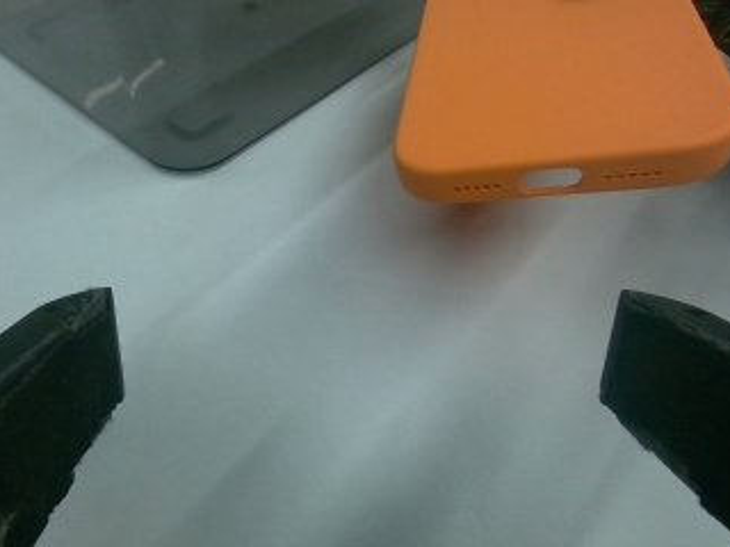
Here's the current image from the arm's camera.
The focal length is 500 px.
camera depth of the spot at [167, 324]: 5.8 inches
camera-nearest of the spot at [359, 201] and the spot at [101, 523]: the spot at [101, 523]
sensor-to-spot at [653, 333] distance: 3.2 inches
the spot at [215, 497] depth: 4.8 inches
camera depth of the spot at [384, 431]: 5.4 inches
the spot at [263, 482] distance from lens: 5.0 inches
